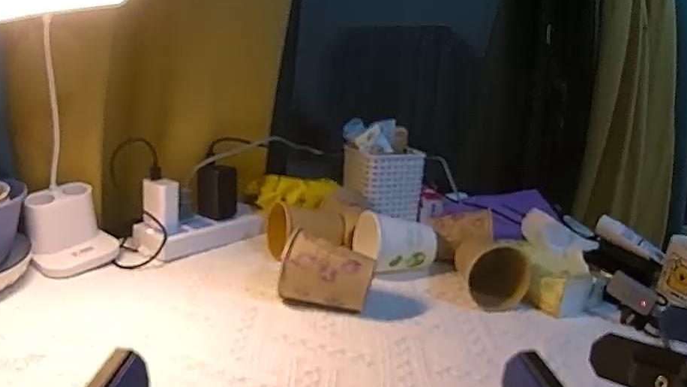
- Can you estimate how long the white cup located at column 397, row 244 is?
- I'd put the white cup located at column 397, row 244 at 10.0 cm.
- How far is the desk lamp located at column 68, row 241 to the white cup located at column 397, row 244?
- That's roughly 37.8 cm.
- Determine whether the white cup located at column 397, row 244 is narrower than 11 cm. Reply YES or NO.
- YES
